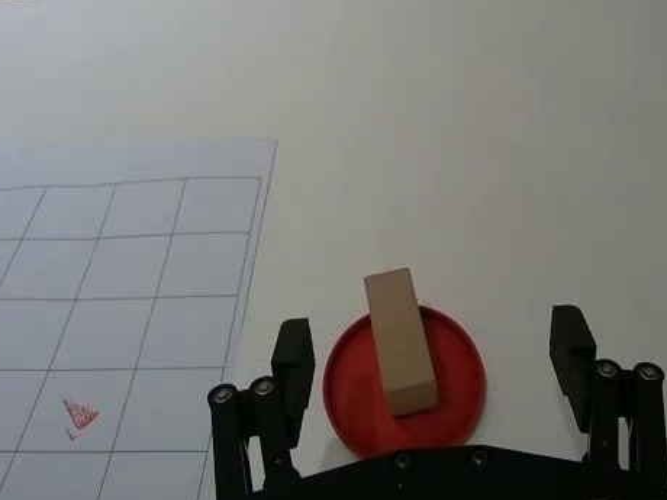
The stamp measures 19 mm across.
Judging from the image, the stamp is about 57 mm long.
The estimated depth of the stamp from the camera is 212 mm.
